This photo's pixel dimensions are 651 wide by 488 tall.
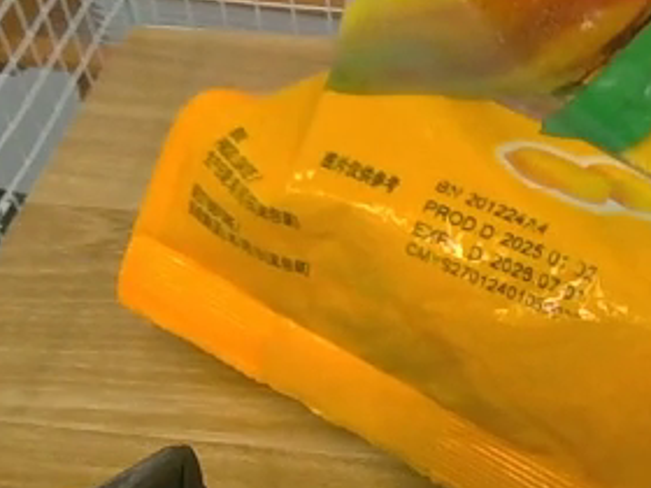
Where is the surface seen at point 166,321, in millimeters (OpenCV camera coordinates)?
(-35, 18, 208)

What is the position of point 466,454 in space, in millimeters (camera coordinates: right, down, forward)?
(28, 42, 177)

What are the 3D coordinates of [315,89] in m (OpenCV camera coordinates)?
(-0.002, -0.031, 0.191)

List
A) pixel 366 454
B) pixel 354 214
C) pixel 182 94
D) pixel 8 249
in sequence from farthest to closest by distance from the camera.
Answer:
1. pixel 182 94
2. pixel 8 249
3. pixel 366 454
4. pixel 354 214

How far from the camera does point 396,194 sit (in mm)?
170

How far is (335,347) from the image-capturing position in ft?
0.613

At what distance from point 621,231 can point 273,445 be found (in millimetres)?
96

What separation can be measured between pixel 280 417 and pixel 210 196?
5.8cm

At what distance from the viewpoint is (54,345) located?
239mm

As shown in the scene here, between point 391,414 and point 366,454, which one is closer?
point 391,414

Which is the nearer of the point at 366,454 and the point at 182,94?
the point at 366,454

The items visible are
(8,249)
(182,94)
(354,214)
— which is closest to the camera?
(354,214)

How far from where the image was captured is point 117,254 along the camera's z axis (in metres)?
0.261

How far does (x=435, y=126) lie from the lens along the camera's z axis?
179 mm

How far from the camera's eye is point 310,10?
0.560 m

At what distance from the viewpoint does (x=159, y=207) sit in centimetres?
20.2

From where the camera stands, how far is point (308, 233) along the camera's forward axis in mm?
176

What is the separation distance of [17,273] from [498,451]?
0.148 m

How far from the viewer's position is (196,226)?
0.638ft

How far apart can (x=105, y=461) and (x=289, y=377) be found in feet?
0.165

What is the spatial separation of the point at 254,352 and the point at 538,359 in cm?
6.5

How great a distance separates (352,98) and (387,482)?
0.274 ft
